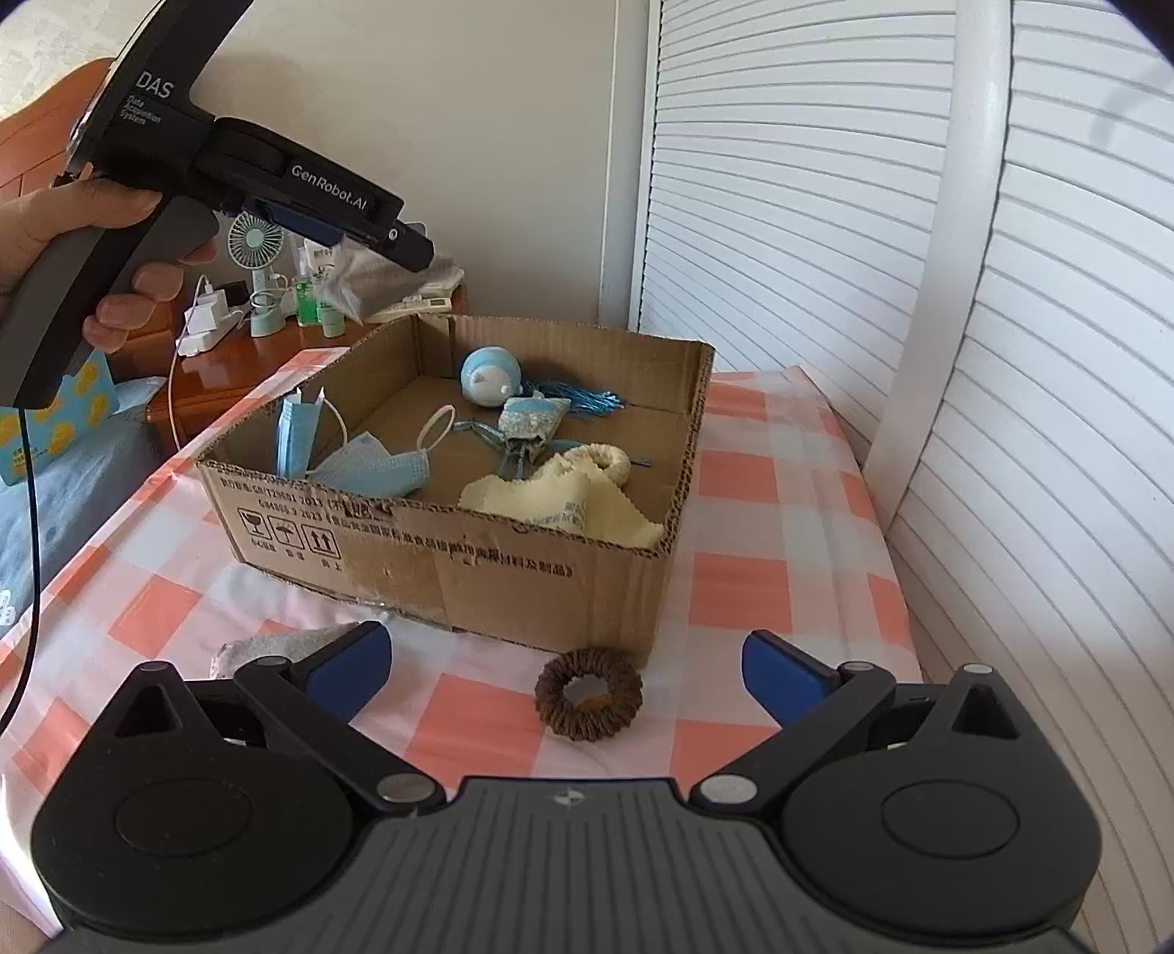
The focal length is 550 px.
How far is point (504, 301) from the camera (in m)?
1.03
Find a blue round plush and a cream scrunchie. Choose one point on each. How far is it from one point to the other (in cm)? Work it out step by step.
Blue round plush: pixel (489, 375), depth: about 39.5 cm
Cream scrunchie: pixel (606, 463), depth: about 34.3 cm
Difference in the image plane: about 10.8 cm
Depth difference = 39.5 - 34.3 = 5.2 cm
Distance = sqrt(difference in the image plane^2 + depth difference^2) = sqrt(10.8^2 + 5.2^2) = 12.0 cm
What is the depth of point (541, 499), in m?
0.30
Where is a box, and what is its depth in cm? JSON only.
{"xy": [456, 544], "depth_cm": 22.6}
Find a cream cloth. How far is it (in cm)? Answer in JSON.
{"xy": [566, 507], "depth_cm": 28.8}
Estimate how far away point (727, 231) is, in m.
0.64
